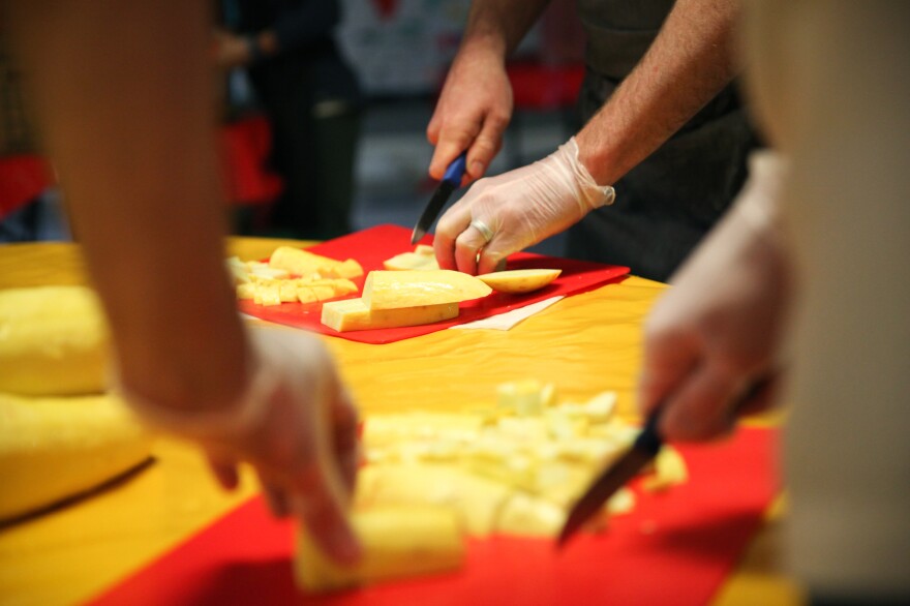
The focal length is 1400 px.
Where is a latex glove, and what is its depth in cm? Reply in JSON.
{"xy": [722, 317], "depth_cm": 68.7}
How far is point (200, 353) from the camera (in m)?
0.626
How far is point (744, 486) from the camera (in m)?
0.820
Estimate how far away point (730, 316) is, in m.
0.683
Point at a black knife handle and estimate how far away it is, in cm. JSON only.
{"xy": [654, 419], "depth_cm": 75.8}
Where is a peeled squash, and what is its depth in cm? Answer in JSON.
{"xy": [387, 549], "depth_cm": 73.7}
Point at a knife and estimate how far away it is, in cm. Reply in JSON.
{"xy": [635, 465], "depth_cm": 76.5}
